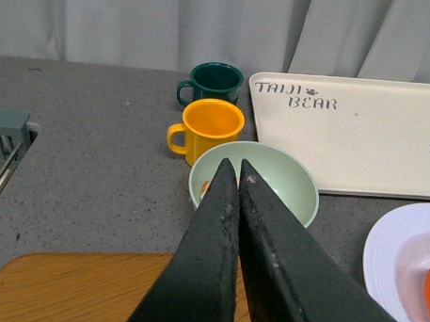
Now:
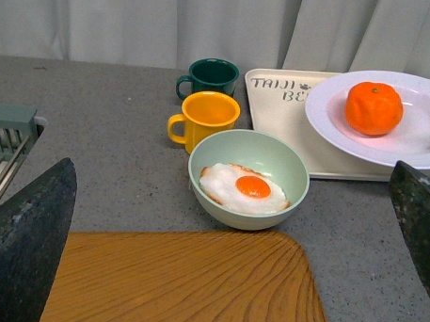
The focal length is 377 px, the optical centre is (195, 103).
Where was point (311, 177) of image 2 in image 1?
[320, 192]
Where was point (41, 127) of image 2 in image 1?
[35, 133]
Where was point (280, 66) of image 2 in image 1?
[286, 69]
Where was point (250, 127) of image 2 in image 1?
[255, 136]
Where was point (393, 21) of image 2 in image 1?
[407, 24]
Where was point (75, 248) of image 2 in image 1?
[66, 272]
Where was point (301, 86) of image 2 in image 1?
[308, 91]
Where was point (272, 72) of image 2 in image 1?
[277, 76]
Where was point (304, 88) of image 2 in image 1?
[311, 93]
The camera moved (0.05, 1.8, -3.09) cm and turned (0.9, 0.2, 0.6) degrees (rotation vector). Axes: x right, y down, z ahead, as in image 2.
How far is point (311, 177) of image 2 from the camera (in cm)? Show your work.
In image 1: (320, 192)
Lens distortion: small
With the camera's turn undone = (320, 192) rotated by (-0.9, -0.2, -0.6) degrees = (320, 197)
Shift in y = 197 - 177 = 20 px
Pixels from centre = 197 - 103 = 94 px
Depth = (focal length * move down - pixels from centre * move ahead) / shift = (377 * 1.8 - 94 * (-3.09)) / 20 = (678.6 - (-290.46)) / 20 = 969.06 / 20 = 48.5 cm
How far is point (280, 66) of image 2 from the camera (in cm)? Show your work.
In image 1: (286, 69)
Lens distortion: small
With the camera's turn undone = (286, 69) rotated by (-0.9, -0.2, -0.6) degrees = (284, 74)
Shift in y = 74 - 66 = 8 px, too small to triangulate
Estimated depth: about 70.8 cm
